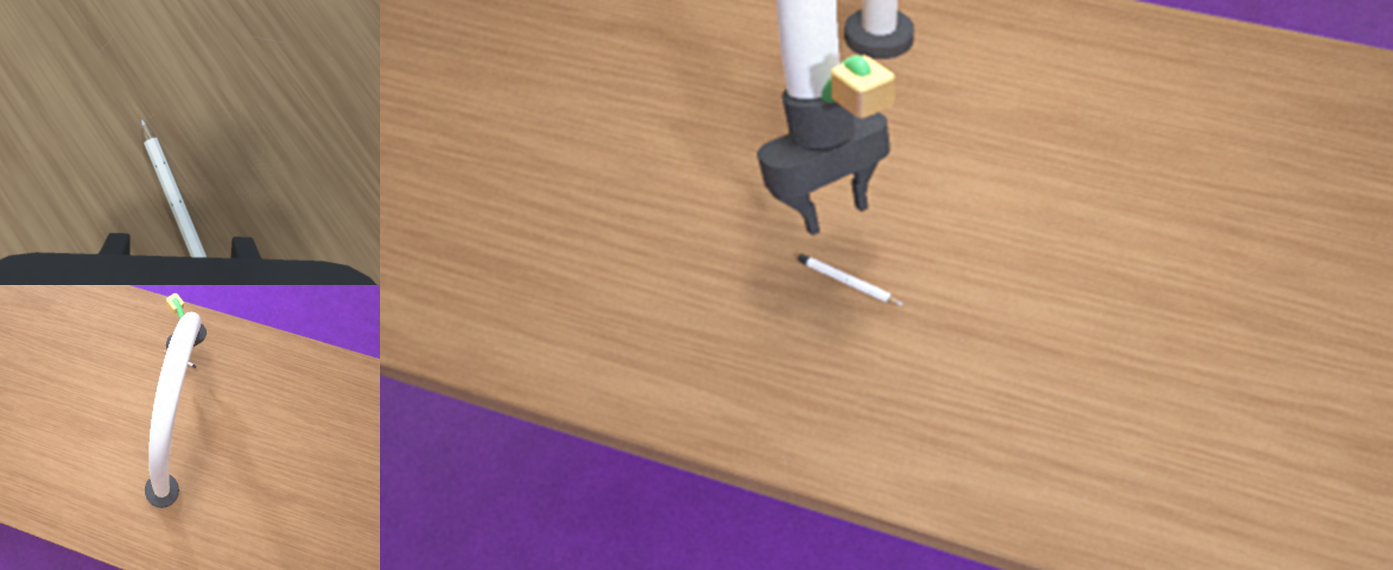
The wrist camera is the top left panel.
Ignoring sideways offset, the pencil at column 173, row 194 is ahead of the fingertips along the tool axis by 2.9 inches.
